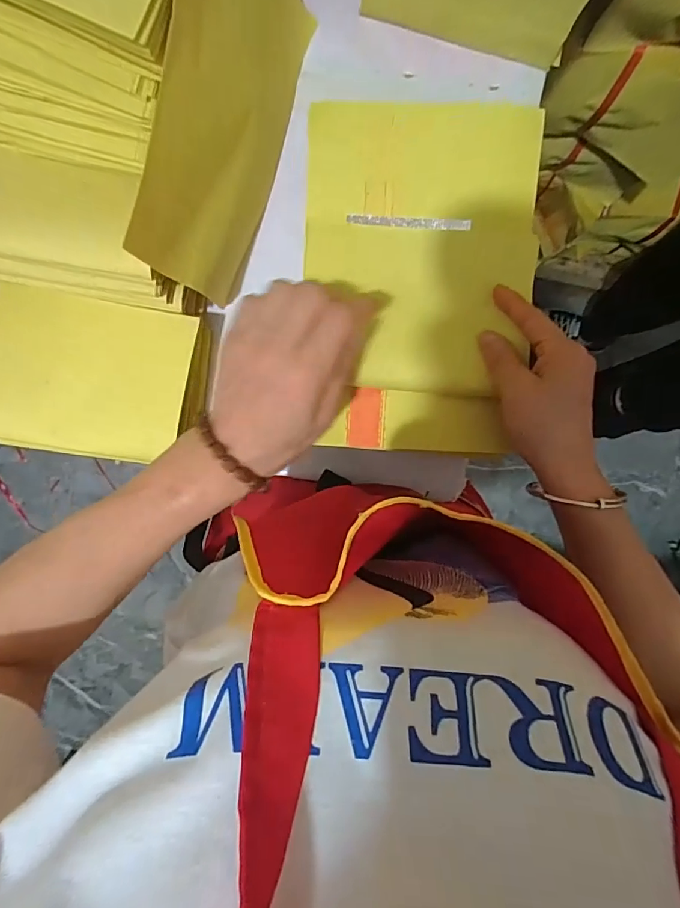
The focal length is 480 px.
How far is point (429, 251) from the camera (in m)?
0.32
